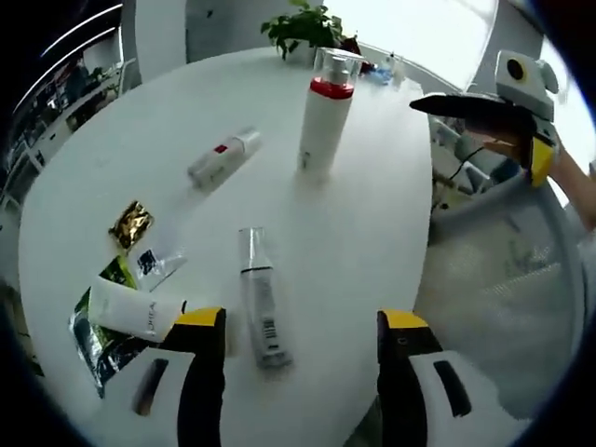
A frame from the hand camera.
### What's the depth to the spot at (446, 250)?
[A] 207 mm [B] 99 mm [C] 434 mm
A

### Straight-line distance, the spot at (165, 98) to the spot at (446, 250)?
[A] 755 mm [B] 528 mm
A

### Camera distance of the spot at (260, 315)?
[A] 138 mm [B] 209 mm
A

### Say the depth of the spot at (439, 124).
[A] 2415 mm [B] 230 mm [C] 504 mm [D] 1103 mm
D

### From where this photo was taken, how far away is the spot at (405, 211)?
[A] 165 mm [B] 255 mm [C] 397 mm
B

